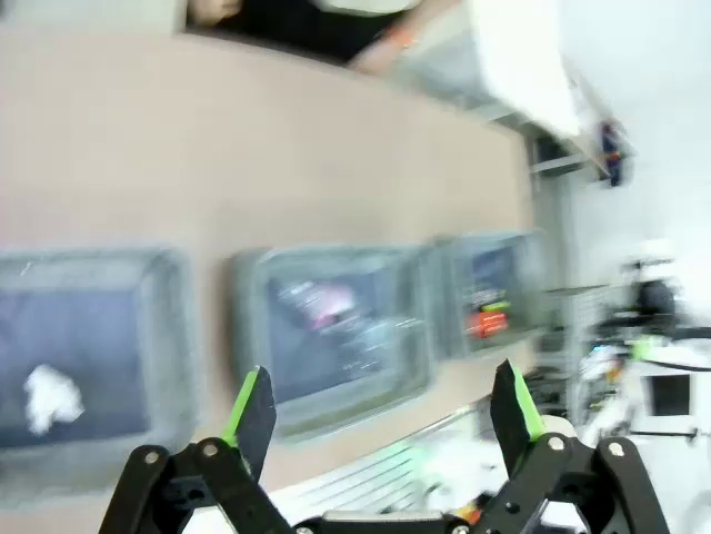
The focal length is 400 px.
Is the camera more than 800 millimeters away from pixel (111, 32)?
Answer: no
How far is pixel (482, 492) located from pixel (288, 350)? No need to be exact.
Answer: 635 millimeters
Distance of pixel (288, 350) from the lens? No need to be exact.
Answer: 510 millimeters
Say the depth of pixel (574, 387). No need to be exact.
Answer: 1597 millimeters
